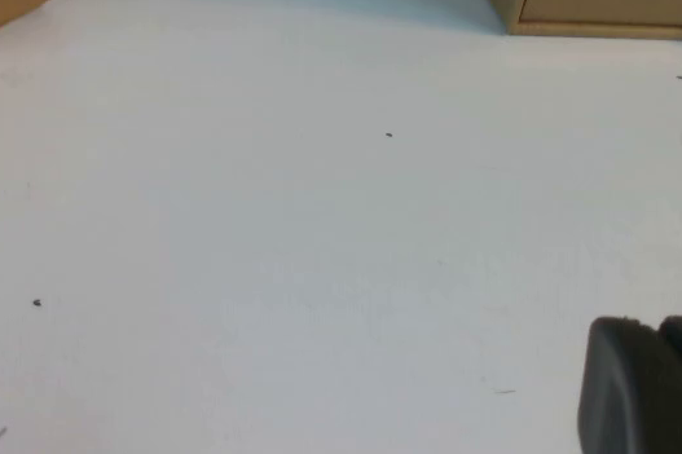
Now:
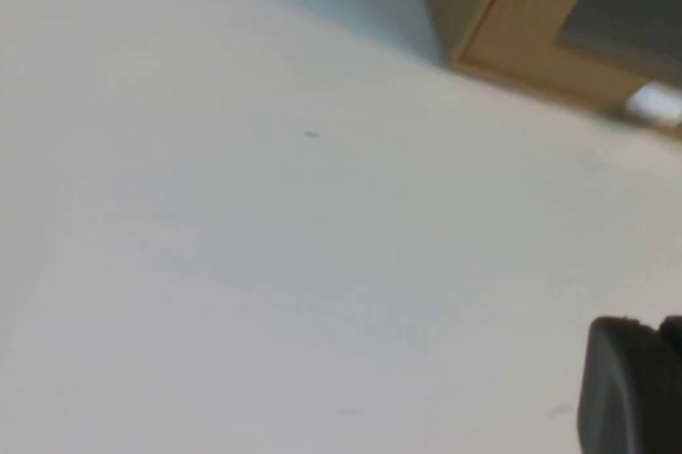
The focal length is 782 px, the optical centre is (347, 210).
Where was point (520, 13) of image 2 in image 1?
out of view
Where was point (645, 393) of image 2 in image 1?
on the gripper
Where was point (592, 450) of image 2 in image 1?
on the gripper
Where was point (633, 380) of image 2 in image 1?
on the gripper
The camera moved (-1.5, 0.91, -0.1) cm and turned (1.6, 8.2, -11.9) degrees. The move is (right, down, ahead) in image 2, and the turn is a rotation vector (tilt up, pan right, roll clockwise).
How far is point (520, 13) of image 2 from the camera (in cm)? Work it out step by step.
Same point in image 1: out of view, so can't triangulate
Depth ≈ 42.3 cm
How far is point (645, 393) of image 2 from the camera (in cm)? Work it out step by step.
Same point in image 1: it moves with the camera, so can't triangulate
Depth ≈ 9.1 cm
